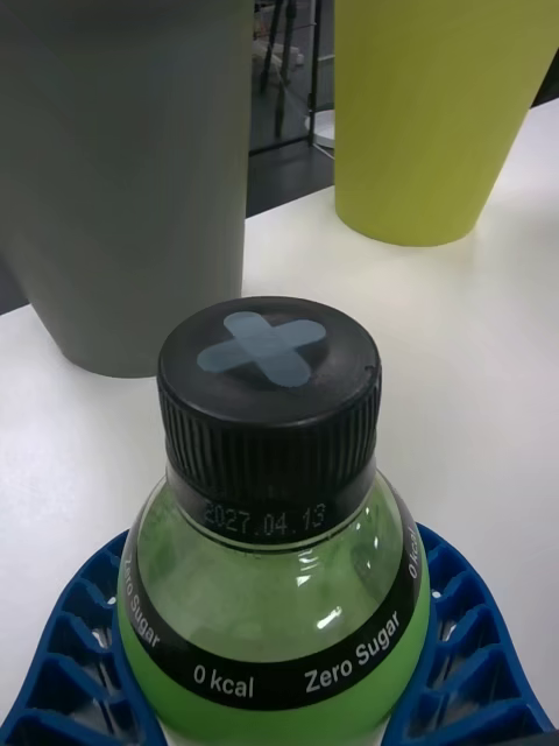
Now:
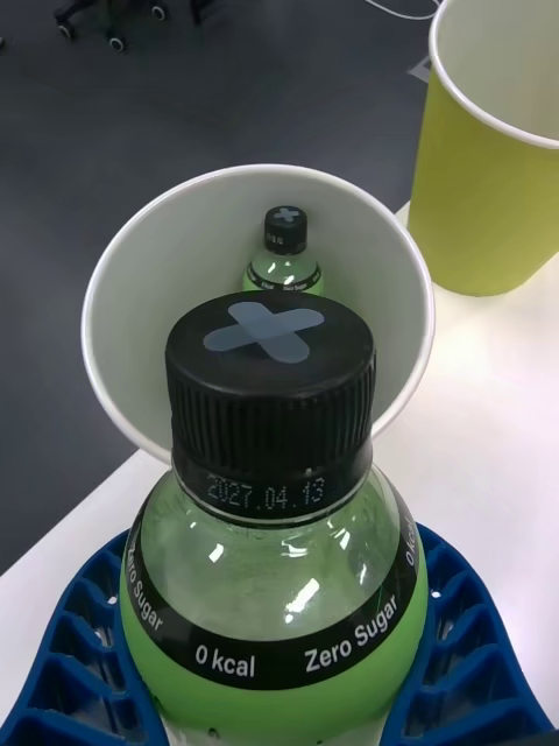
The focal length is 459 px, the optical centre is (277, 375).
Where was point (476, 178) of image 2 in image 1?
[370, 33]
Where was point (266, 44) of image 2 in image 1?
[274, 193]
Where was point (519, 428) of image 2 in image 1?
[441, 352]
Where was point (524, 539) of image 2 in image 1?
[438, 467]
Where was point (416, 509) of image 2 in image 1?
hidden
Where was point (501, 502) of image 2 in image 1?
[409, 424]
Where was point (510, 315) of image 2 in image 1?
[438, 261]
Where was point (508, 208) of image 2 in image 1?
[405, 67]
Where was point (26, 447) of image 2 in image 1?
out of view
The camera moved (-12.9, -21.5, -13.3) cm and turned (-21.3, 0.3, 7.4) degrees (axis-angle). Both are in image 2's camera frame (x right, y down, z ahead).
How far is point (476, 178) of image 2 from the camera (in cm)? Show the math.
Same point in image 1: (370, 33)
Lens distortion: small
Corrected for the turn = (370, 33) rotated by (21.3, -0.3, -7.4) degrees = (332, -376)
Disparity in y = -376 − 178 = -554 px
Pixels from centre = -376 − 375 = -751 px
Depth = (focal length × move down − pixels from centre × move ahead) ÷ disparity = (459 × (-21.5) − (-751) × (-13.3)) ÷ (-554) = (-9868.5 − 9988.3) ÷ (-554) = -19856.8 ÷ (-554) = 35.8 cm
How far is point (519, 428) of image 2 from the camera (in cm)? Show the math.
Same point in image 1: (441, 352)
Lens distortion: small
Corrected for the turn = (441, 352) rotated by (21.3, -0.3, -7.4) degrees = (439, 145)
Disparity in y = 145 − 428 = -283 px
Pixels from centre = 145 − 375 = -230 px
Depth = (focal length × move down − pixels from centre × move ahead) ÷ disparity = (459 × (-21.5) − (-230) × (-13.3)) ÷ (-283) = (-9868.5 − 3059) ÷ (-283) = -12927.5 ÷ (-283) = 45.7 cm
